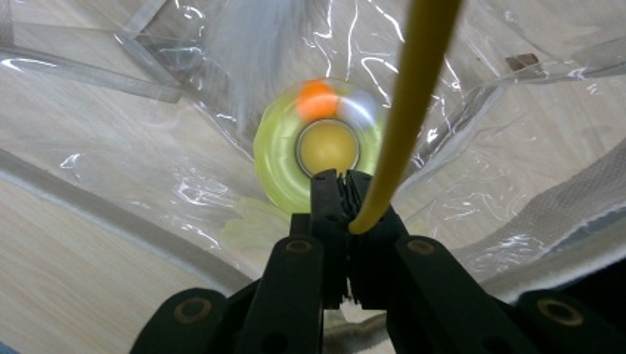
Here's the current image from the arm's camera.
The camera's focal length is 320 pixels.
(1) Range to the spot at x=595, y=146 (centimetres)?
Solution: 29.6cm.
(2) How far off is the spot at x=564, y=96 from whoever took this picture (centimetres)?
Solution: 28.2cm.
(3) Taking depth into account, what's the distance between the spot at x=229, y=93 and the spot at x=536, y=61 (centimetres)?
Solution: 25.8cm.
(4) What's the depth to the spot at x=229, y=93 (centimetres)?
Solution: 25.3cm.
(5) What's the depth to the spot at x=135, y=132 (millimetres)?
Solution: 252mm.
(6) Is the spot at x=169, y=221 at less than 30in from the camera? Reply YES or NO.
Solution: YES.
